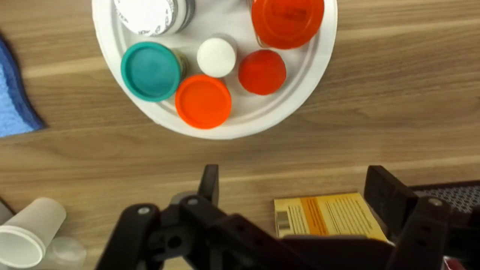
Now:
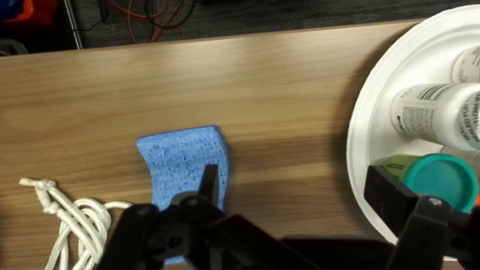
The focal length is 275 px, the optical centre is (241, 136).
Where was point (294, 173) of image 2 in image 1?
[78, 66]
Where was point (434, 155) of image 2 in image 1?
[141, 44]
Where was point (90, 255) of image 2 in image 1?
out of view
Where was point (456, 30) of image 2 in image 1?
out of view
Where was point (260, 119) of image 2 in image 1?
[31, 16]
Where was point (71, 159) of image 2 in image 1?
out of view
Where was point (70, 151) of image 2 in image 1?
out of view
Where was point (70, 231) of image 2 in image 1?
out of view
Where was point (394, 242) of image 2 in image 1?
[162, 124]
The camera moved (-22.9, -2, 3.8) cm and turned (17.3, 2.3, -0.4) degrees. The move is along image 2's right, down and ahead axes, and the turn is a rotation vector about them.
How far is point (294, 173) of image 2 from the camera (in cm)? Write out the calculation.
Match in image 1: (78, 66)
Lens distortion: small
With the camera's turn undone = (78, 66) rotated by (-17.3, -2.3, 0.4) degrees = (68, 149)
Disparity in x = 68 − 294 = -226 px
Pixels from centre = 68 − 241 = -173 px
Depth = (focal length × move right − pixels from centre × move ahead) / disparity = (275 × (-22.9) − (-173) × 3.8) / (-226) = (-6297.5 − (-657.4)) / (-226) = -5640.1 / (-226) = 25.0 cm
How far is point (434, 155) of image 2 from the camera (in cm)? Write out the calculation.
Match in image 1: (141, 44)
Lens distortion: small
With the camera's turn undone = (141, 44) rotated by (-17.3, -2.3, 0.4) degrees = (134, 129)
Disparity in x = 134 − 434 = -300 px
Pixels from centre = 134 − 241 = -107 px
Depth = (focal length × move right − pixels from centre × move ahead) / disparity = (275 × (-22.9) − (-107) × 3.8) / (-300) = (-6297.5 − (-406.6)) / (-300) = -5890.9 / (-300) = 19.6 cm
